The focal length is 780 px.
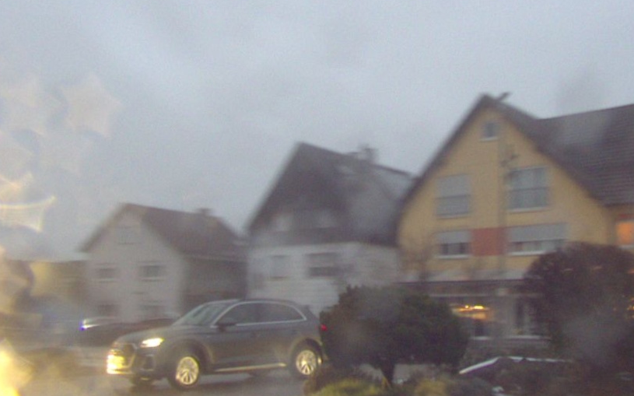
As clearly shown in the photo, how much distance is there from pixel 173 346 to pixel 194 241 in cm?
4372

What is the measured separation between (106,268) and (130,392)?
45733 mm

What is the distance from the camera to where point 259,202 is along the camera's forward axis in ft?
165

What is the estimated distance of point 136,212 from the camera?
187 feet

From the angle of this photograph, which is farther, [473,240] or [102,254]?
[102,254]

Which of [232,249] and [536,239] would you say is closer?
[536,239]

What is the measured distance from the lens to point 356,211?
46942mm

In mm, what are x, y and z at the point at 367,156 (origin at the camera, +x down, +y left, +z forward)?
(-2708, -3473, 53717)

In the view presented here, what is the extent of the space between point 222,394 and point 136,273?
44.6 m

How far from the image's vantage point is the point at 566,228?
3643 centimetres

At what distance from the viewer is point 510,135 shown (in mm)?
38906

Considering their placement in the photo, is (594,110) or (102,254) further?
(102,254)

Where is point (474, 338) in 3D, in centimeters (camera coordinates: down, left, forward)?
(148, -172, 832)

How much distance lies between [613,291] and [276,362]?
30.3 ft

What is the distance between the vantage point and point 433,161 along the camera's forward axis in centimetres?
4093

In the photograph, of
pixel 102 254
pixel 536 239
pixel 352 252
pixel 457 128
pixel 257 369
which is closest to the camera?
pixel 257 369

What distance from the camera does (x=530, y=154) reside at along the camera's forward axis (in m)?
38.0

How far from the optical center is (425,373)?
9.58 m

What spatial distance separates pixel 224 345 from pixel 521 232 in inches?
1031

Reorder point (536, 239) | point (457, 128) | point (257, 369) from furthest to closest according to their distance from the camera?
point (457, 128)
point (536, 239)
point (257, 369)

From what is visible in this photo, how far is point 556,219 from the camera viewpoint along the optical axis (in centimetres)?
3677

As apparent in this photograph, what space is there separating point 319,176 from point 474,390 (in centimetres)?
4129

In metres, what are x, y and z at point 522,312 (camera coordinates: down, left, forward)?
(5.50, -10.16, 37.94)
